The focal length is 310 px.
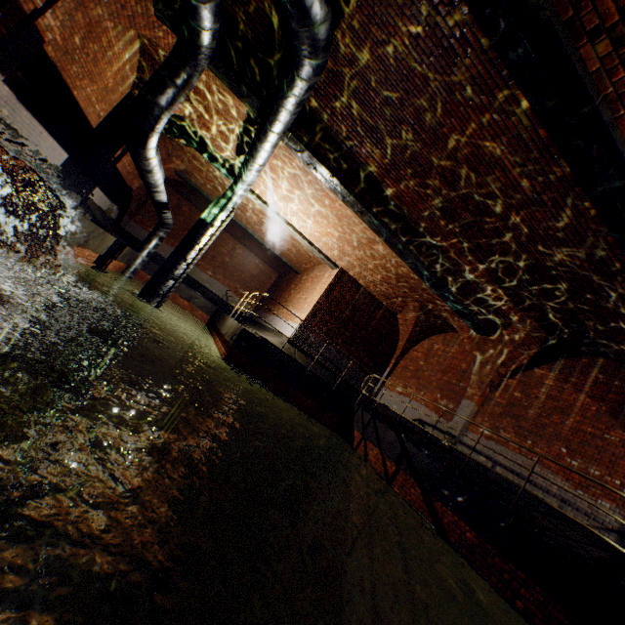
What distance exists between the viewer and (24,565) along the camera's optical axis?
5.29 m

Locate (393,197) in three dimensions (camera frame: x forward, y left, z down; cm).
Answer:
(758, -195, -278)

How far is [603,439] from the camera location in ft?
24.2

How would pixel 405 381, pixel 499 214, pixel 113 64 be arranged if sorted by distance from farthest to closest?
pixel 405 381
pixel 113 64
pixel 499 214

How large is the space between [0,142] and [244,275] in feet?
54.2

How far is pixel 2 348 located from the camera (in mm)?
8180

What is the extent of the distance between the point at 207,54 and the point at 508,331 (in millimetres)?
10309

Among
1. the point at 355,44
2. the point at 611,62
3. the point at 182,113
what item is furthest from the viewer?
the point at 182,113

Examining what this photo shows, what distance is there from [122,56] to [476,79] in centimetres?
923

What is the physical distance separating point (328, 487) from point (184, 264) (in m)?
9.04

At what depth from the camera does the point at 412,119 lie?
562 centimetres

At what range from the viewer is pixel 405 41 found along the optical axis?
14.8 feet

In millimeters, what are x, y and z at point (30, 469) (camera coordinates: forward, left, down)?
(6785, 6117, 3403)

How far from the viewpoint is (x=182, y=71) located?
5.86 metres

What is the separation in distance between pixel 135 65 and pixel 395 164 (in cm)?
845

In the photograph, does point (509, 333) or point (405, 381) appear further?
point (405, 381)

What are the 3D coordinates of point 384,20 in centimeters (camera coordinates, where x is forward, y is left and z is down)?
(444, -102, -416)

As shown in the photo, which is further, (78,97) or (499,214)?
(78,97)

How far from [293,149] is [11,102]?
591cm

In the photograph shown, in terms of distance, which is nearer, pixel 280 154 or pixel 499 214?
pixel 499 214

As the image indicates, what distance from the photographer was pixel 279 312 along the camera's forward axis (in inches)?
651

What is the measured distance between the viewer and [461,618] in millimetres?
5621

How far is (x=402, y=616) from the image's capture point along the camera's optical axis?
6336 mm
